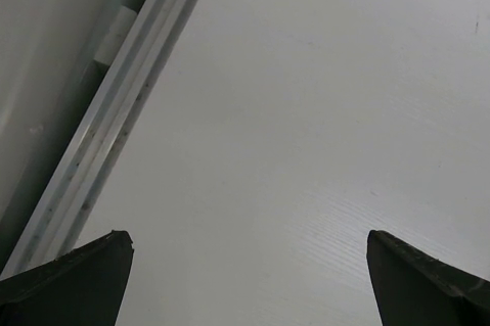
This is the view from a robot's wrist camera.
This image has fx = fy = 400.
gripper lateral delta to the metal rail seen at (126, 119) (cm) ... left: 13
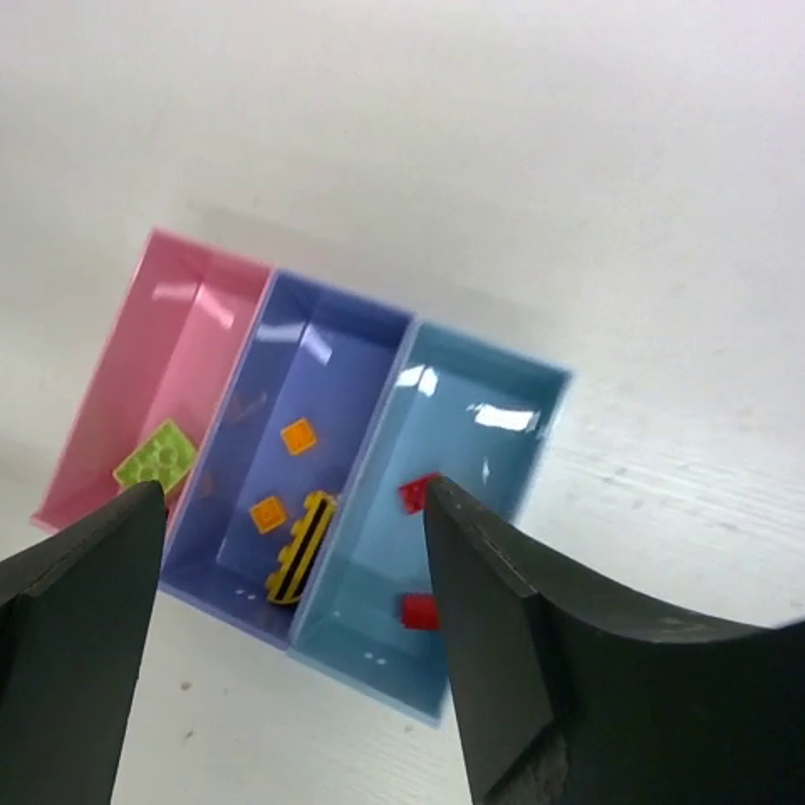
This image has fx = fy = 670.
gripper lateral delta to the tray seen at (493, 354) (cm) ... right: 9
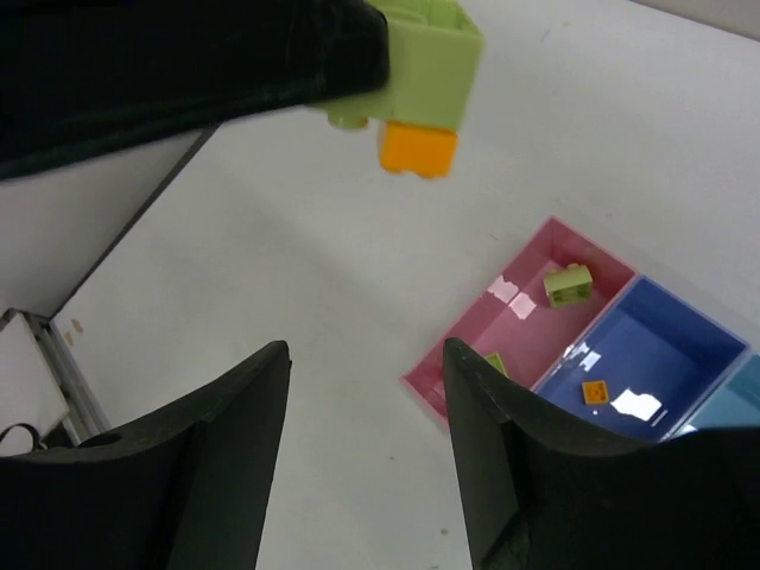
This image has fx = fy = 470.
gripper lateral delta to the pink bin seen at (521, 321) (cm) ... right: 12
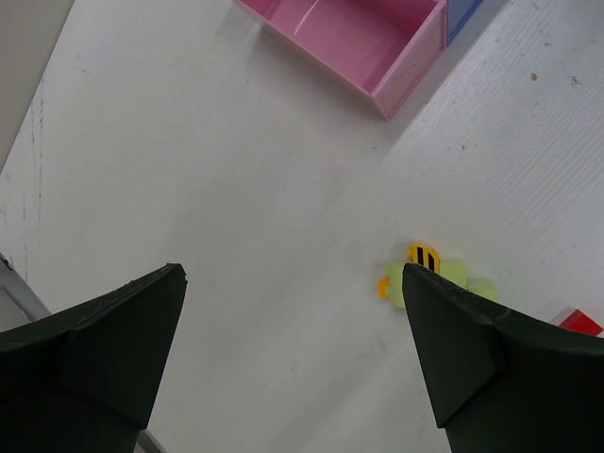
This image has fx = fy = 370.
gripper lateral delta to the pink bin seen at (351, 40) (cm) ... right: 5
